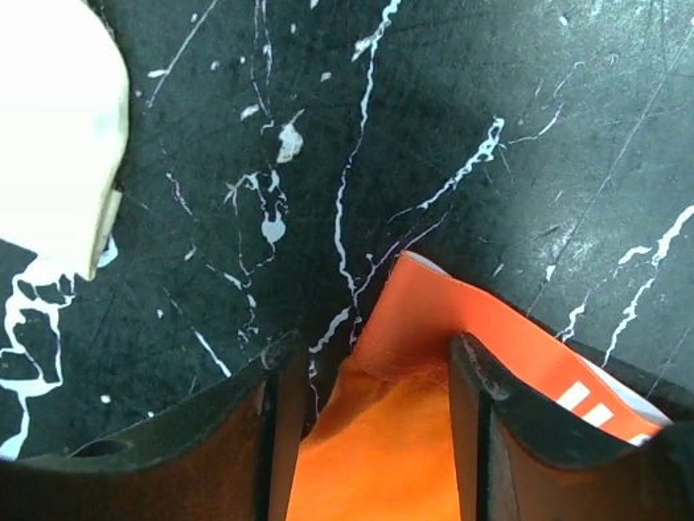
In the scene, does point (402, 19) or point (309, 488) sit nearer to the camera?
point (402, 19)

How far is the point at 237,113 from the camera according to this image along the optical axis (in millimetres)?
133

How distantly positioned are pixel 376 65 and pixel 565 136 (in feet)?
0.14

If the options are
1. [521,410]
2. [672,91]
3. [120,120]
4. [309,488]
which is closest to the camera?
[521,410]

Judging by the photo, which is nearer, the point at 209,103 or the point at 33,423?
the point at 209,103

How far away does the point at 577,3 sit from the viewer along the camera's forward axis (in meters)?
0.11

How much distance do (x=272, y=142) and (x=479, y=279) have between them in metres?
0.06

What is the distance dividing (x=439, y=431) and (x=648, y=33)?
0.370 ft

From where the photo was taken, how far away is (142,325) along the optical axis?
16.5 centimetres

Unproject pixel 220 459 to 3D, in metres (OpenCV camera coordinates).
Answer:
(-0.017, 0.027, 0.078)

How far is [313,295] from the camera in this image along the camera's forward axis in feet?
0.50

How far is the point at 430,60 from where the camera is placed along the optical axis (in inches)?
4.76

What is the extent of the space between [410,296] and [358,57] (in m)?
0.06

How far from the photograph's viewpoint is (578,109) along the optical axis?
0.12 m

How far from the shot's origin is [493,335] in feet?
0.47

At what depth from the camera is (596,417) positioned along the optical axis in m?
0.14

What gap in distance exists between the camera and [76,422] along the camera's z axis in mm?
186

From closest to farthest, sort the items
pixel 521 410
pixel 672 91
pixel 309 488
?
1. pixel 521 410
2. pixel 672 91
3. pixel 309 488

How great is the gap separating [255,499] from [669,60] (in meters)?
0.12

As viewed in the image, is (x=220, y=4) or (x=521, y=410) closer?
(x=521, y=410)

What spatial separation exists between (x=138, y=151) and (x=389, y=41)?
0.07m

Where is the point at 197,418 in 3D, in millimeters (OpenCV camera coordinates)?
(-23, 24, 90)

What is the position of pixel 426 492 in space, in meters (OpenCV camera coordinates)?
(0.024, 0.070, 0.170)
